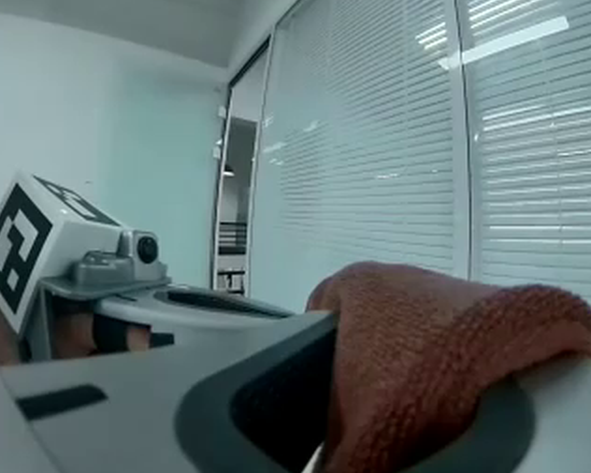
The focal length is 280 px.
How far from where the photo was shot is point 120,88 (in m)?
1.698

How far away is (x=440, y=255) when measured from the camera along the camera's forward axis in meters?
0.531

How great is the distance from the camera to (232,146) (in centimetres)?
207.1

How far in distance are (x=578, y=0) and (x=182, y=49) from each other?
2287 mm

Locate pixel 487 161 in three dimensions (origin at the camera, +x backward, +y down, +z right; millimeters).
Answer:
(-422, -127, 346)

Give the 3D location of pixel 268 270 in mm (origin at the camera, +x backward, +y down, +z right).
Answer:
(-1216, 140, -113)

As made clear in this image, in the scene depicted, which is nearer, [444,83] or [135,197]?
[444,83]

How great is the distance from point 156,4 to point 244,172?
1462 millimetres

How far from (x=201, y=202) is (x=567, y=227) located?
2076 mm

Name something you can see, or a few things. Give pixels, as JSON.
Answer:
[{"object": "cloth", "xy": [447, 346]}]

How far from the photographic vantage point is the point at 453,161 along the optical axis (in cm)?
47.2

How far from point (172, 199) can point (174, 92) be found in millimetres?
751

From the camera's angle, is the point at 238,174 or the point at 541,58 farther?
the point at 238,174

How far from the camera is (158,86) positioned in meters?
1.795

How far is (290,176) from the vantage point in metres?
1.061

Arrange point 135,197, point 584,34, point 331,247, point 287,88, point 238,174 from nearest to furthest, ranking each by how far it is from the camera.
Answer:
1. point 584,34
2. point 331,247
3. point 287,88
4. point 135,197
5. point 238,174

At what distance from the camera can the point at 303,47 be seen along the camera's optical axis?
1012 millimetres

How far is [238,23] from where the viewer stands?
6.065 feet
